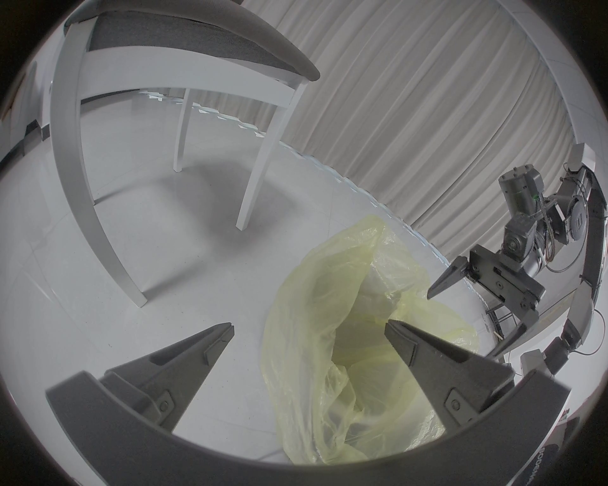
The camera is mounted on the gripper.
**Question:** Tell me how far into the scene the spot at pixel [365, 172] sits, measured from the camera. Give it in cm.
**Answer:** Roughly 124.2 centimeters.

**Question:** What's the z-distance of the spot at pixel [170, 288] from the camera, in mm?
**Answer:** 289 millimeters.

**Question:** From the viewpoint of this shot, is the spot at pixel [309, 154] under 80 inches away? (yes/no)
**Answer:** Yes.

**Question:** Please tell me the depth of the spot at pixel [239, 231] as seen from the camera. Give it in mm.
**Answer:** Maybe 480 millimeters.

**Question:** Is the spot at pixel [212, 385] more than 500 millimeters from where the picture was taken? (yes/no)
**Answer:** No.

